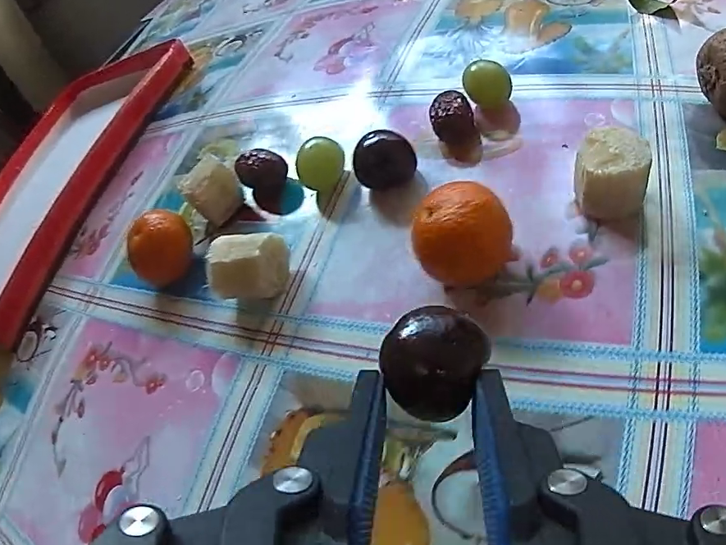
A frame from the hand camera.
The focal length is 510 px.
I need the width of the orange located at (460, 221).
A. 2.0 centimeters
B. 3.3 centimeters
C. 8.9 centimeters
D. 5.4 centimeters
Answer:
B
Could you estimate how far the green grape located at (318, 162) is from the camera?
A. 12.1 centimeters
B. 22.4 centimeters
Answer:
B
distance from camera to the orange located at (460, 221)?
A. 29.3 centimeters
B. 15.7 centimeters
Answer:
B
